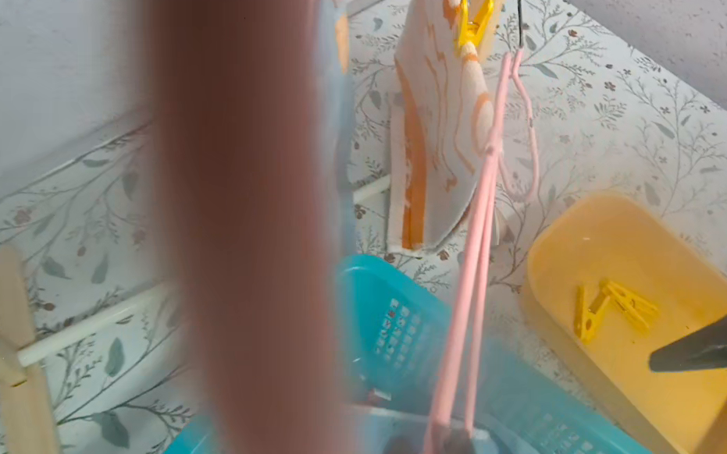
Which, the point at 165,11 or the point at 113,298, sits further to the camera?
the point at 113,298

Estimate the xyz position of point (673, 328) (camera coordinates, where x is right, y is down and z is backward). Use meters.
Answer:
(0.313, 0.096, -0.501)

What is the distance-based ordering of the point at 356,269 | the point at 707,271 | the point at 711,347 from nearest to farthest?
the point at 711,347
the point at 356,269
the point at 707,271

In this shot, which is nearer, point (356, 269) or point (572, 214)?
point (356, 269)

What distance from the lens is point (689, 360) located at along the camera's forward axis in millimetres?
238

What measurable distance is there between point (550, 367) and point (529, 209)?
16.3 cm

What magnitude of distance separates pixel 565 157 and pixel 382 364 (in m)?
0.320

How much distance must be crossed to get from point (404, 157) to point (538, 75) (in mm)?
240

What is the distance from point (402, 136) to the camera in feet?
1.968

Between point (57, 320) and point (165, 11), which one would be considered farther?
point (57, 320)

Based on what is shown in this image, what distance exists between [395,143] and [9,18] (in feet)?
1.201

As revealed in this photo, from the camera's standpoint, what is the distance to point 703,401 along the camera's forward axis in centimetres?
47.0

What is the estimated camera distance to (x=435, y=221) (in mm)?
526

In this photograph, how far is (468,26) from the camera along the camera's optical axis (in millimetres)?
379

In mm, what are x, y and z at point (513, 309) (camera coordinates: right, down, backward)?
(145, 73, -498)

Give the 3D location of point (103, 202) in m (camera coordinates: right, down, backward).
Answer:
(-0.249, -0.027, -0.559)

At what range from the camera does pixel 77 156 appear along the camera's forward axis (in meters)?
0.594

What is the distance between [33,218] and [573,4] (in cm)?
78.5

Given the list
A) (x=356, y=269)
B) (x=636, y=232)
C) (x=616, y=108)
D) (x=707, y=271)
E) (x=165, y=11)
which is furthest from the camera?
(x=616, y=108)

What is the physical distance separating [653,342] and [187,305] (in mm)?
509

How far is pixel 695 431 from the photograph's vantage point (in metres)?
0.458

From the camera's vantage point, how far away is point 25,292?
50.9cm

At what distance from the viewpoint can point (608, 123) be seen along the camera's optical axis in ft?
2.085
